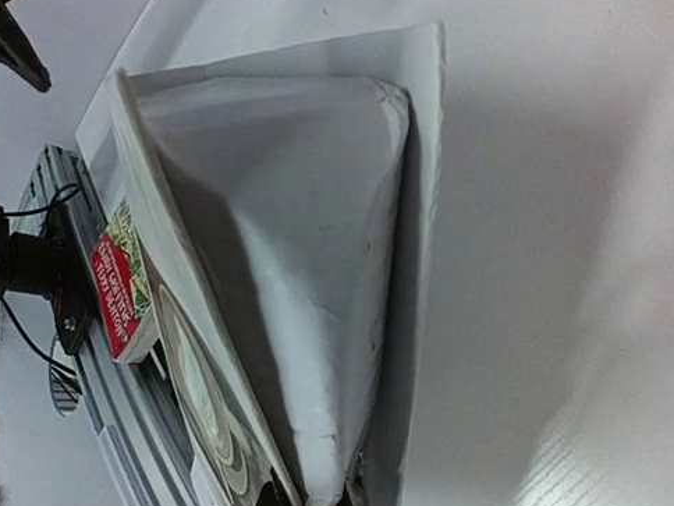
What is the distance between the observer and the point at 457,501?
19.7 centimetres

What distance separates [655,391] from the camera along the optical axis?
15.8 cm

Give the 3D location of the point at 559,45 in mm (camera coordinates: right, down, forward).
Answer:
(112, -103, 207)

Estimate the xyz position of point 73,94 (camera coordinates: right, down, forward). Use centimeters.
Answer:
(-33.9, -20.8, 53.2)

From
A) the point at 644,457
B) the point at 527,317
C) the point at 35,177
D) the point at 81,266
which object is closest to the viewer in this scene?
the point at 644,457

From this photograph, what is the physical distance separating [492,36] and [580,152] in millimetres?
82

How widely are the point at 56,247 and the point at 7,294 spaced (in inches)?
10.92

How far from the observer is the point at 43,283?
1.405 feet

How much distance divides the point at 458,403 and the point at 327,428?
15.3cm

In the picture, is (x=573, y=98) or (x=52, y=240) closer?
(x=573, y=98)

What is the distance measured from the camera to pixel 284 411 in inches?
2.92

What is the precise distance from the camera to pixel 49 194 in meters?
0.523

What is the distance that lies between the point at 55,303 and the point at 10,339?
24.1 cm

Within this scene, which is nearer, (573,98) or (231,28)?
(573,98)

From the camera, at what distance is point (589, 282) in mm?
184

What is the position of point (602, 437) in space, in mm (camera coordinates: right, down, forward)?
(110, 75, 167)

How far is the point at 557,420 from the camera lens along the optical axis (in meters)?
0.180

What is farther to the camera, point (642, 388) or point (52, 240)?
point (52, 240)

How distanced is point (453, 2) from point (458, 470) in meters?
0.250

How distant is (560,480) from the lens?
173 millimetres

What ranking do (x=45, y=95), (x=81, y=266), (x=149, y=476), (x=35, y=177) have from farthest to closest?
(x=35, y=177) > (x=45, y=95) > (x=81, y=266) > (x=149, y=476)

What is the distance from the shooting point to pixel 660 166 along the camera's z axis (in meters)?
0.171

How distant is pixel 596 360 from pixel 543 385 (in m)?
0.025
